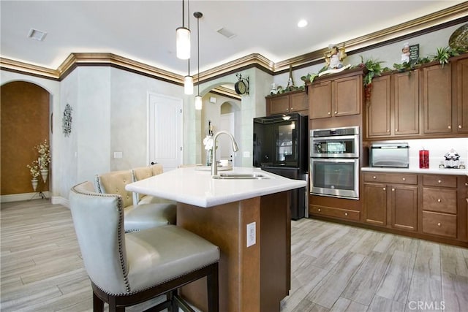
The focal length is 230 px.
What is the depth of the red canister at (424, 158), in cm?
335.4
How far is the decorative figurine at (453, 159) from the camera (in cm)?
316.2
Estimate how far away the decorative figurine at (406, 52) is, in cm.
334.4
